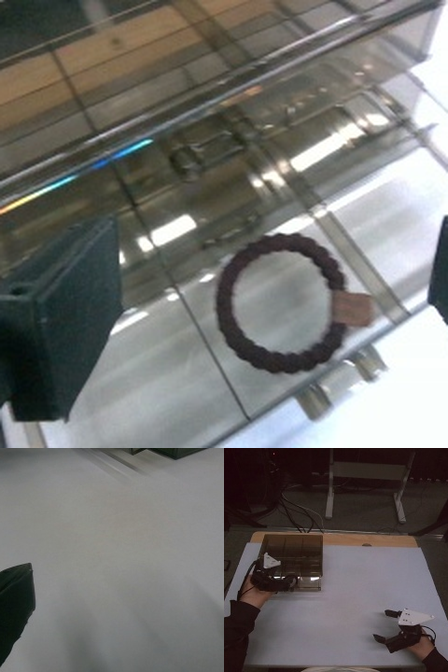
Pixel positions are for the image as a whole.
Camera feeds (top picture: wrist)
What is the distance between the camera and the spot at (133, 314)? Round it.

0.21 metres

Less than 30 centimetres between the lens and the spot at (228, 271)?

yes

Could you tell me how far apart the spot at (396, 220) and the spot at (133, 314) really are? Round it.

0.15 metres

